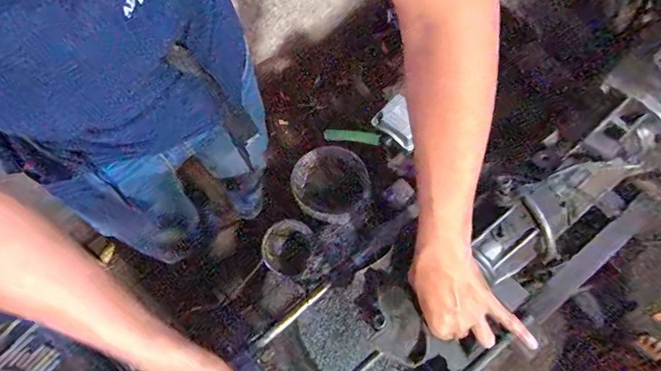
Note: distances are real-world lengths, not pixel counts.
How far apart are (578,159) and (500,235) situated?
13.3 centimetres

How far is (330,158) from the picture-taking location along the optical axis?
2.154 feet

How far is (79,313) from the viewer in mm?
336

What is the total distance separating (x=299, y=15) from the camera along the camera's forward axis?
1188mm

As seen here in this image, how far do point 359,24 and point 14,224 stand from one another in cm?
115.3

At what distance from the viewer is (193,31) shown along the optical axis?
42.0cm

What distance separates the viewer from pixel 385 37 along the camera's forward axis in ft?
4.223

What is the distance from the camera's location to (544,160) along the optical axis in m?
0.524

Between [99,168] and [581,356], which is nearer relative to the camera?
[99,168]

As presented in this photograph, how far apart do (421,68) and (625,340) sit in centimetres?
120.0

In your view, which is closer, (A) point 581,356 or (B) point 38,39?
(B) point 38,39

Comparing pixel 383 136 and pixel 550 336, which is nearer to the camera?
pixel 383 136

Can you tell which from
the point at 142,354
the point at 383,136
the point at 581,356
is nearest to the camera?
the point at 142,354

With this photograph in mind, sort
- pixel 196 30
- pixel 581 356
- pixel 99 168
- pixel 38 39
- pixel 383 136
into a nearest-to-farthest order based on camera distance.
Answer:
pixel 38 39, pixel 196 30, pixel 99 168, pixel 383 136, pixel 581 356

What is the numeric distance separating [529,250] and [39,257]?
527mm

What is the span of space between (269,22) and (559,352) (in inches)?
48.60

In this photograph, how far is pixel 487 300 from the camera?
433mm

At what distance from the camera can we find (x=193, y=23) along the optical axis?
407mm

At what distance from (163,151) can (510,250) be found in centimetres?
46.0

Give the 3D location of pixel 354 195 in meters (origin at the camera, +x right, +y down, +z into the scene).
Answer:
(0.037, 0.015, 0.631)

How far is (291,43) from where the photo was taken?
124.3 centimetres

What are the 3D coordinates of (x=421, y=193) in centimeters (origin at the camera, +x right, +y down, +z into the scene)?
(8.5, 0.7, 38.4)

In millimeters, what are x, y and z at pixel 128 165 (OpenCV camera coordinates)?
(-253, -25, 514)
